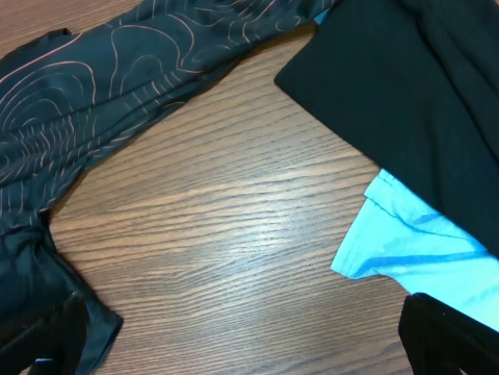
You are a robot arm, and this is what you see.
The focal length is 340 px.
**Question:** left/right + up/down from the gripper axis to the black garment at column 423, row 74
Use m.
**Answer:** right: 0.160 m and up: 0.037 m

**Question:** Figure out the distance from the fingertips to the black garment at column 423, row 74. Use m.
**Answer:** 0.295 m

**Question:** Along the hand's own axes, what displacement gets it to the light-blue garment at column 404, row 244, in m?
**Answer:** right: 0.137 m, down: 0.093 m and forward: 0.170 m

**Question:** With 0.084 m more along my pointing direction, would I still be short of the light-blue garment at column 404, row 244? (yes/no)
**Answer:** yes

